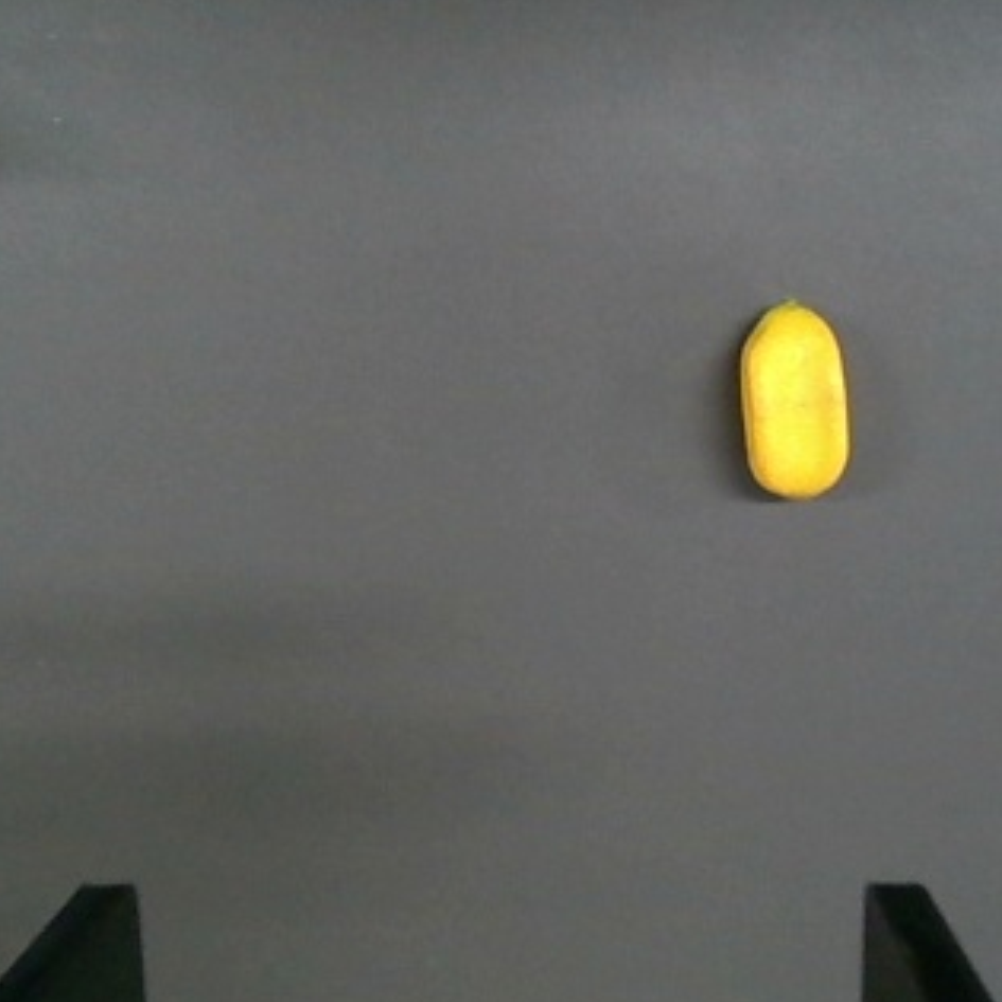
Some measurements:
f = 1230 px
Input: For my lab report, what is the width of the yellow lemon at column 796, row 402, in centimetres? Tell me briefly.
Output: Around 4.6 cm, I'd say.
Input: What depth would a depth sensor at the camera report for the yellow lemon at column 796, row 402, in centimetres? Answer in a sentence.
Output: I'd say 52.7 cm.
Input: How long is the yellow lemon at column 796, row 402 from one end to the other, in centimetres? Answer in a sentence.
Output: It measures roughly 8.8 cm.
